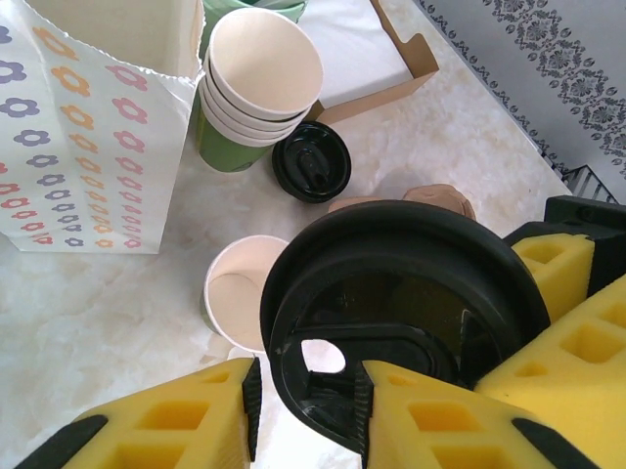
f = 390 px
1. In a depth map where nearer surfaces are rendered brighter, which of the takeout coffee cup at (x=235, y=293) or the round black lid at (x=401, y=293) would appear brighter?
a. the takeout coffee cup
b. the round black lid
b
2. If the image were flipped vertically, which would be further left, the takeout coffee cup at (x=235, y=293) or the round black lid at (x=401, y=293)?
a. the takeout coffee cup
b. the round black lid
a
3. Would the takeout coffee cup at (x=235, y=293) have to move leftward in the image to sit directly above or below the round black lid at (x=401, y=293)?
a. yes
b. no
b
